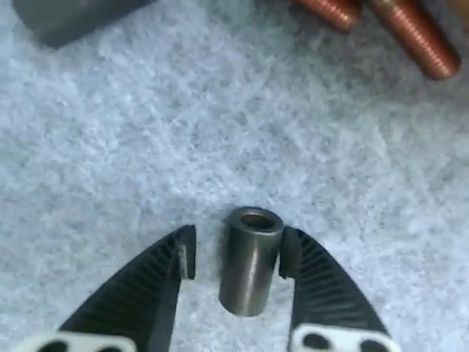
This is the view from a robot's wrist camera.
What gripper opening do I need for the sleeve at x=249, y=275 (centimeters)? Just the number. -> 1.9
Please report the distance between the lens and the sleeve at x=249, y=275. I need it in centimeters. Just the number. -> 10.9
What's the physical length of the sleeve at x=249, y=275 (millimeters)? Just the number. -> 38
